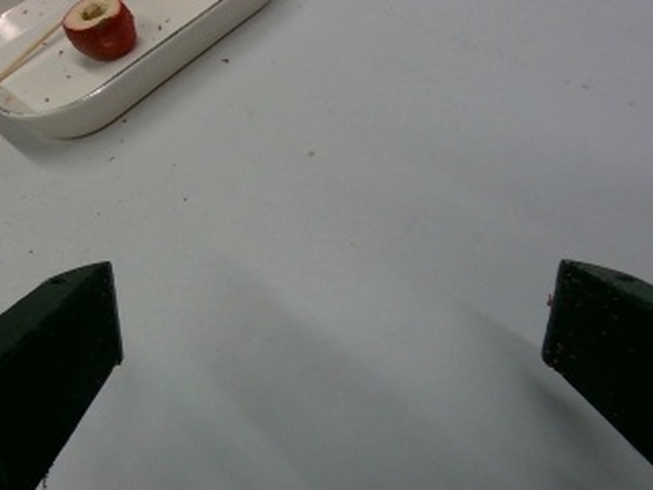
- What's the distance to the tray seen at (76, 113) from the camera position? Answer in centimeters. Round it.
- 16 cm
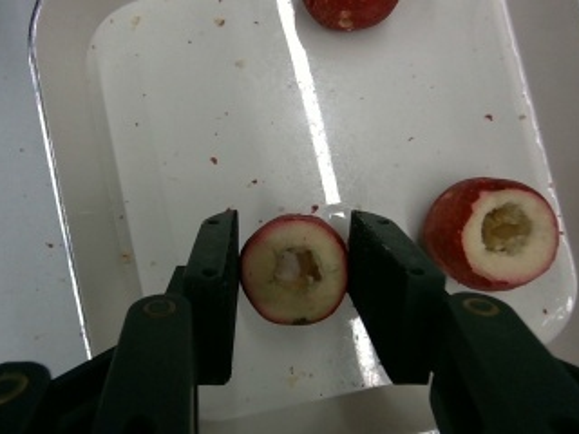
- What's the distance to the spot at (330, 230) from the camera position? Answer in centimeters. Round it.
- 9 cm
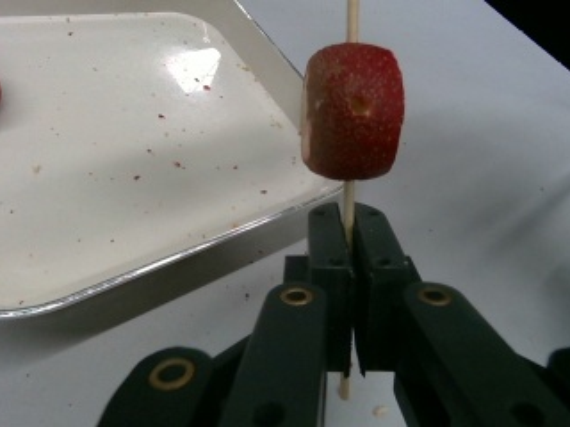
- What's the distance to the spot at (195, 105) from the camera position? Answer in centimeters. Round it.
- 17 cm
